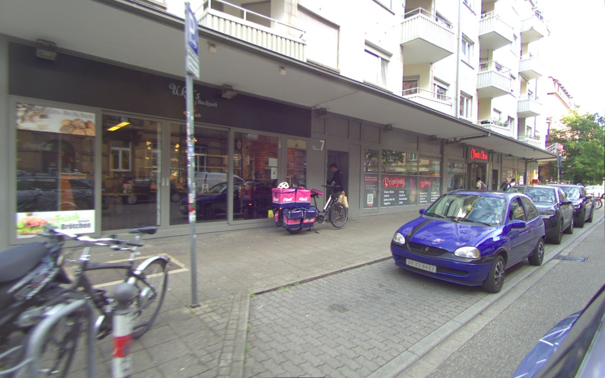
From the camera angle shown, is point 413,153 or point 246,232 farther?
point 413,153

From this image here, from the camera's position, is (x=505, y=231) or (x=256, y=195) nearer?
(x=505, y=231)

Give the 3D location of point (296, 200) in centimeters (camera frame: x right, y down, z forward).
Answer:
(-6, 36, 767)

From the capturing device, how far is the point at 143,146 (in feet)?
70.7

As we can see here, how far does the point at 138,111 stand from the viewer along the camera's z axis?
610 cm

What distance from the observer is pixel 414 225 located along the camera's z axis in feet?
17.0

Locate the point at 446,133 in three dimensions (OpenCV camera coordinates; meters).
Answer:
(6.77, -2.30, 14.27)

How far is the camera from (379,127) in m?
11.6

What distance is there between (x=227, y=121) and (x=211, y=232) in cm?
254

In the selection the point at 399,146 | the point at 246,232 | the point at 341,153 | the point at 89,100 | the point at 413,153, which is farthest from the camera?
the point at 413,153

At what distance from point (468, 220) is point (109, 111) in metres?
6.62

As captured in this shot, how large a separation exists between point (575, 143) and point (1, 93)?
2359 inches

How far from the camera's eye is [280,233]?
302 inches

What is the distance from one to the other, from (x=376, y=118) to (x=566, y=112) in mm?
55673

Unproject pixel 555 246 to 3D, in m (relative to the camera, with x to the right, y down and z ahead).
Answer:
(6.35, 1.46, 7.74)

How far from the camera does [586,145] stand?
43.2 metres

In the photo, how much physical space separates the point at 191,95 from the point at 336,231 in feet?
19.2

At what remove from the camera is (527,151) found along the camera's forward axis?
2183 cm

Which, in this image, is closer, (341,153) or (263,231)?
(263,231)

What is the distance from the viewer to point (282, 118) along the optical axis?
28.1 ft

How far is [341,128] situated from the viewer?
10214 mm

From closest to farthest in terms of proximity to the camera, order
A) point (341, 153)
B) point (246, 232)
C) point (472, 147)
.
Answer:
point (246, 232) → point (341, 153) → point (472, 147)

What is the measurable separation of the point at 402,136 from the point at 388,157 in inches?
195
